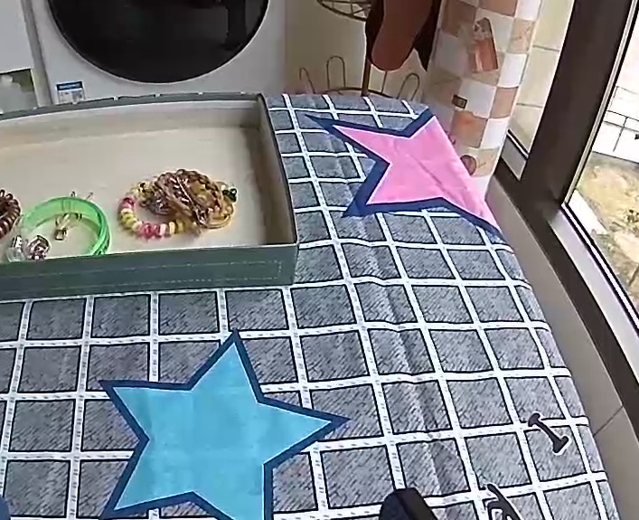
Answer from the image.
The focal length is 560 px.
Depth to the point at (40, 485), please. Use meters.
0.247 meters
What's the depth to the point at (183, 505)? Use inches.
10.0 inches
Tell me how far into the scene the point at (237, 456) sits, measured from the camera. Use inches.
11.0 inches
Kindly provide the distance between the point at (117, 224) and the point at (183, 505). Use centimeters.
22.2 centimeters
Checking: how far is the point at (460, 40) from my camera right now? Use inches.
34.8 inches
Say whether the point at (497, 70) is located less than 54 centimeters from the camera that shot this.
No
